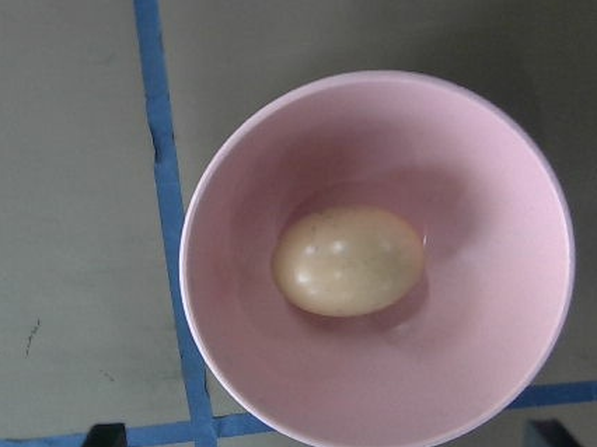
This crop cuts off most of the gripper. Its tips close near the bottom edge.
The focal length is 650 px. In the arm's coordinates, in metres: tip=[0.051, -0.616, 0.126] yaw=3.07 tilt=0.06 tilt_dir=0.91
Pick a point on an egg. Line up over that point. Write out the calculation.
Egg: pixel (345, 261)
Going straight down, the gripper lands at: (309, 316)
Error right in the picture ≈ 0.013 m
Error up in the picture ≈ 0.023 m
Picture right, in the arm's axes = (cos(yaw), sin(yaw)) = (cos(3.07), sin(3.07)) = (-0.997, 0.072)
Picture up, in the arm's axes = (-sin(yaw), cos(yaw)) = (-0.072, -0.997)
Move = error right × picture right + error up × picture up = 0.013 × (-0.997, 0.072) + 0.023 × (-0.072, -0.997) = (-0.015, -0.022) m
Target = tip + move = (0.051, -0.616) + (-0.015, -0.022) = (0.036, -0.638) m
Length of the move = √((-0.015)² + (-0.022)²) = 0.027 m
Lined up before moving (within 0.02 m)? 0.027 ≥ 0.02, so no
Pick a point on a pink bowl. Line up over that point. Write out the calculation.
Pink bowl: pixel (395, 380)
Going straight down, the gripper lands at: (309, 316)
Error right in the picture ≈ 0.034 m
Error up in the picture ≈ -0.028 m
Picture right, in the arm's axes = (cos(yaw), sin(yaw)) = (cos(3.07), sin(3.07)) = (-0.997, 0.072)
Picture up, in the arm's axes = (-sin(yaw), cos(yaw)) = (-0.072, -0.997)
Move = error right × picture right + error up × picture up = 0.034 × (-0.997, 0.072) + (-0.028) × (-0.072, -0.997) = (-0.032, 0.030) m
Target = tip + move = (0.051, -0.616) + (-0.032, 0.030) = (0.019, -0.586) m
Length of the move = √((-0.032)² + 0.030²) = 0.044 m
Lined up before moving (within 0.02 m)? 0.044 ≥ 0.02, so no
